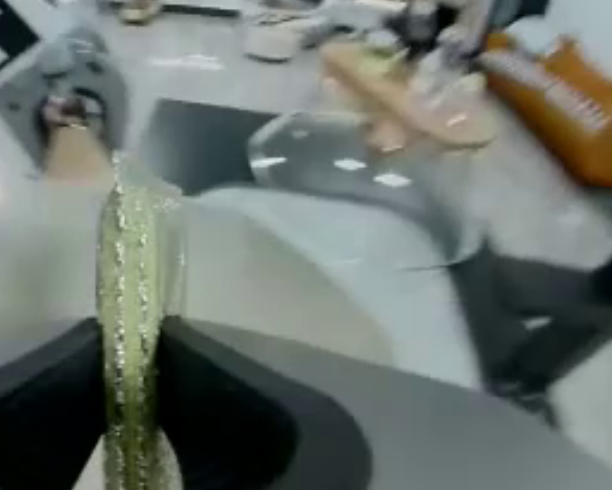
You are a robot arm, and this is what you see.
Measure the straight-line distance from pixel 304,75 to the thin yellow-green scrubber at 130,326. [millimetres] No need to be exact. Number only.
3075
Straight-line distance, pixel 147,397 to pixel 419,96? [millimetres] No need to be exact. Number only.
1750
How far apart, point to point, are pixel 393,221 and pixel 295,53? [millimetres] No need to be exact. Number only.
3057
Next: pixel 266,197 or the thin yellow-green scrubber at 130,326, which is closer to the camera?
thin yellow-green scrubber at 130,326
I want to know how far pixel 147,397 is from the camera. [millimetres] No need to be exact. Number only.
95
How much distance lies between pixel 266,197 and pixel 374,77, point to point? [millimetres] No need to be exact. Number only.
1484
